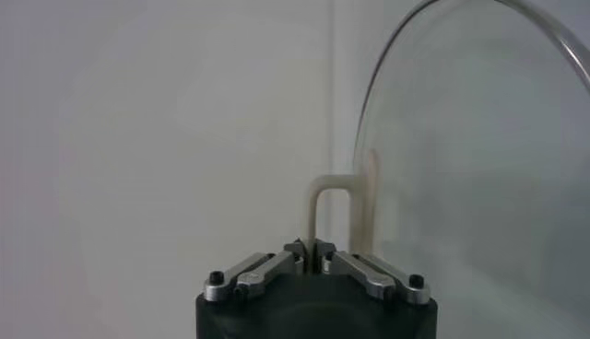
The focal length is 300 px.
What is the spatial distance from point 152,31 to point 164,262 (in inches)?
15.66

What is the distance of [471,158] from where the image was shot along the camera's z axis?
0.650 feet

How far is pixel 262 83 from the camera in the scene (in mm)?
517

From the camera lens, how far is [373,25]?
355 mm

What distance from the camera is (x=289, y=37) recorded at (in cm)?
50.9

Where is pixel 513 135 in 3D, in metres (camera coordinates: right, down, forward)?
(0.120, -0.019, 0.166)

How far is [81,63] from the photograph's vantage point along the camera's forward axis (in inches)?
19.53

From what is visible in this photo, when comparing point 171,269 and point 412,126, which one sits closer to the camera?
point 412,126

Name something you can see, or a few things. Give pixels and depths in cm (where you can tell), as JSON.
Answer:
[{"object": "glass disc", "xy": [479, 185]}, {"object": "cream handle", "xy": [340, 211], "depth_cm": 50.7}]

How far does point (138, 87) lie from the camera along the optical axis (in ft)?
1.661

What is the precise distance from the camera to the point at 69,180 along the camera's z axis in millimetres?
520

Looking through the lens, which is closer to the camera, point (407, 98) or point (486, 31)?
point (486, 31)

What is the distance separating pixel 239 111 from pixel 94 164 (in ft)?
0.875

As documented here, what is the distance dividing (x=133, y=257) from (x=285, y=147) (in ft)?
1.110

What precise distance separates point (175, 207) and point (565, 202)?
1.720ft

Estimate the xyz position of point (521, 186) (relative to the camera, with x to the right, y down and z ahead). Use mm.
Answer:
(122, 9, 163)

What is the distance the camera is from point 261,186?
54.0 centimetres

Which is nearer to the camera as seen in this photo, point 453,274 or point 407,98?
point 453,274
